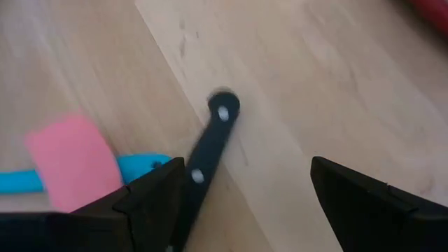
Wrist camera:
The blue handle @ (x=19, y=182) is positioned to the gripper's left.
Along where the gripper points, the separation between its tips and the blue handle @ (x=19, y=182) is 10 mm.
